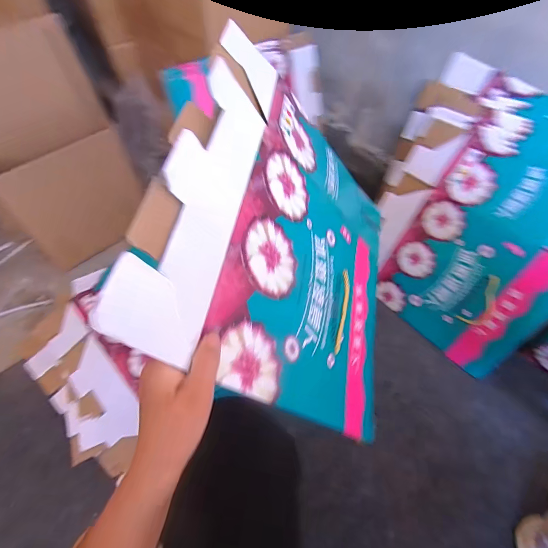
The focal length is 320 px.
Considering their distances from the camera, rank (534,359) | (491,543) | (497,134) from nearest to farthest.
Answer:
(491,543)
(497,134)
(534,359)

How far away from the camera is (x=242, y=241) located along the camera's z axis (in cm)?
34.6

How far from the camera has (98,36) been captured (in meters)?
1.279

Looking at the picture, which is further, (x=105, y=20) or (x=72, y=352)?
(x=105, y=20)

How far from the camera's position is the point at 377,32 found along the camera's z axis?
87.0 centimetres

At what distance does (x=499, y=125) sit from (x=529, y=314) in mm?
426

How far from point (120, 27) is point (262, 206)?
1.336 m

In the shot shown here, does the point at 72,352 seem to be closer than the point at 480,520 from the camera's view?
No

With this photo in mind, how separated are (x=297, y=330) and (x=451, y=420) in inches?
22.81

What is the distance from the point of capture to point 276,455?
1.507ft

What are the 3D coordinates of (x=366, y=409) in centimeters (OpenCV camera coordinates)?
(13.9, 20.3, 48.4)

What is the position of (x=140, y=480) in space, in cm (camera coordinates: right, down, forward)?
(-9.8, 15.1, 23.6)

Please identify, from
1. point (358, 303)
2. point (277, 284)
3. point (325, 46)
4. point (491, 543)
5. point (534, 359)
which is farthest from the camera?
point (325, 46)

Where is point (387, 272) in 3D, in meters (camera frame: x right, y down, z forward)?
(0.319, -0.004, 0.909)

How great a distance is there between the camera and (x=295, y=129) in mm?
491

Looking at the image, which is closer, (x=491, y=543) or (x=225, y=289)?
(x=225, y=289)

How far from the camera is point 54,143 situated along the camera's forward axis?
1.196 meters

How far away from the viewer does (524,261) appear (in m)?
0.695

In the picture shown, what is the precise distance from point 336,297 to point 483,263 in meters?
0.476

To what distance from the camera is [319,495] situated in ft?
2.101

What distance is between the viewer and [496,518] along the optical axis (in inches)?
24.36

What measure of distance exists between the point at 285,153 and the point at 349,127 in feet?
2.448

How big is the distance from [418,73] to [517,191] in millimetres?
442
